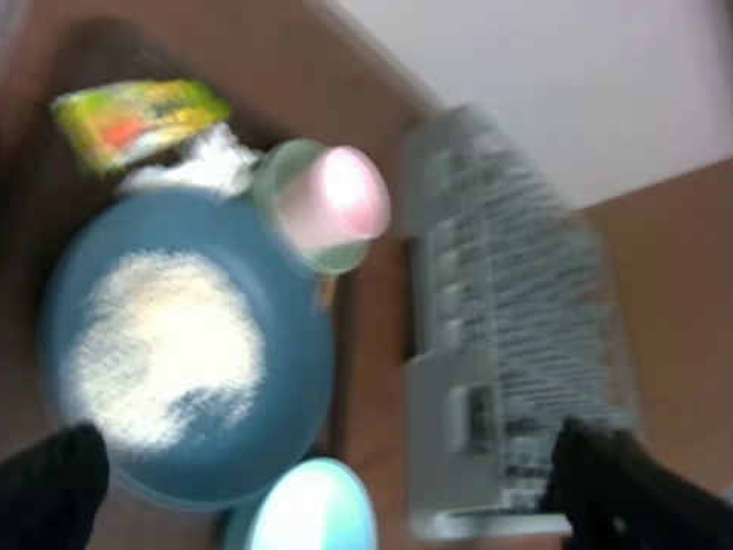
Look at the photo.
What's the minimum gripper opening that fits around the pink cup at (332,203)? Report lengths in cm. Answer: 9.4 centimetres
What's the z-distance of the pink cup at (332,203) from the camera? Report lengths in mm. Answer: 376 millimetres
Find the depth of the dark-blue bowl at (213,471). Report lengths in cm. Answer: 32.6 centimetres
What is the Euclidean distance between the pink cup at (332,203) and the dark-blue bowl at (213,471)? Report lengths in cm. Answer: 20.5 centimetres
